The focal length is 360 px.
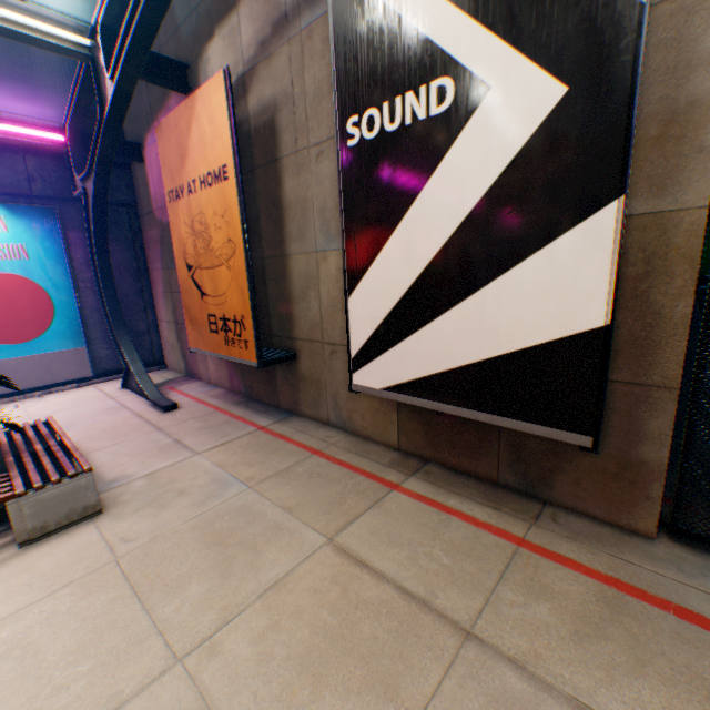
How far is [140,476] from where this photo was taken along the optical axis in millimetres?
5016

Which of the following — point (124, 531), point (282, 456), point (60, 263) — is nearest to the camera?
point (124, 531)

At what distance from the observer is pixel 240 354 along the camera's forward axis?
20.7 ft

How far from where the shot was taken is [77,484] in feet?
13.2

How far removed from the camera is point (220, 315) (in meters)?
6.51

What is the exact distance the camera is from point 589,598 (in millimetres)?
2857

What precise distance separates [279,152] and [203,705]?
6.63 m

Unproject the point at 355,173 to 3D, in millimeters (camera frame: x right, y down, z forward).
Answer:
(6, -1967, 3850)

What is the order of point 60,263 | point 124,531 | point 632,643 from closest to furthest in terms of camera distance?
point 632,643, point 124,531, point 60,263

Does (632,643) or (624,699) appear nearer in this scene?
(624,699)

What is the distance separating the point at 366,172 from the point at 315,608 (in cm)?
411

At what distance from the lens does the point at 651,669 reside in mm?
2342

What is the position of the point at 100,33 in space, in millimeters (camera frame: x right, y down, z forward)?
(-4152, -5237, 5789)

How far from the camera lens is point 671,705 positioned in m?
2.15

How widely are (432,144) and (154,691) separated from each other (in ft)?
15.4

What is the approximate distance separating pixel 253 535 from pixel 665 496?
4606mm

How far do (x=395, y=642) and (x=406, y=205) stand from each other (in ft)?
12.2

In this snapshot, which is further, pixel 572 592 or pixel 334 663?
pixel 572 592

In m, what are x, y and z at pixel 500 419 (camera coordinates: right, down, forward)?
(1.36, 0.60, 3.31)

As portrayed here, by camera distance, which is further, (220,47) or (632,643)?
(220,47)

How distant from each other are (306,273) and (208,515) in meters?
3.84

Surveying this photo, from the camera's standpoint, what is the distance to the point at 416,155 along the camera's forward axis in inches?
131

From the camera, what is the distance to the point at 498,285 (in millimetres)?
3076
